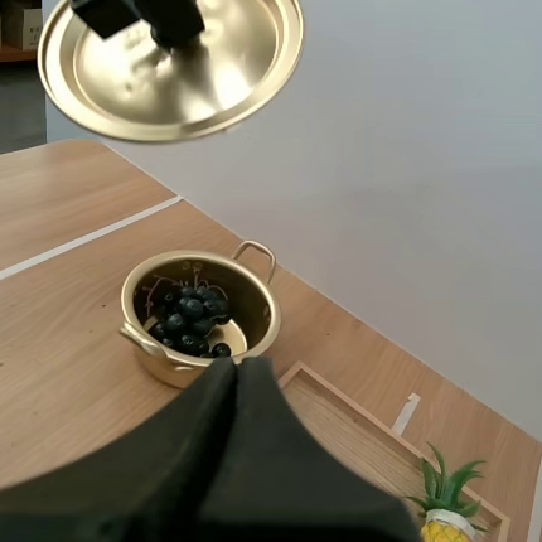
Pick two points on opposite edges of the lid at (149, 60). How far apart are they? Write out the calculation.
Actual size ≈ 17.1 cm
Edges: (53, 101), (296, 0)
Size in the image = √((296 − 53)² + (101 − 0)²) = 263 px
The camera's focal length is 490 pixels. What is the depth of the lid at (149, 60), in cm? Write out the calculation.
Distance = focal length × actual size / size in the image = 490 × 17.1 / 263 = 31.9 cm
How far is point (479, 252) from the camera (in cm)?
54.5
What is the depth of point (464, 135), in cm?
50.8
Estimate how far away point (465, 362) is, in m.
0.607
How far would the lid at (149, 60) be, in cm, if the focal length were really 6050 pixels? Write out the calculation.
Distance = focal length × actual size / size in the image = 6050 × 17.1 / 263 = 393.4 cm
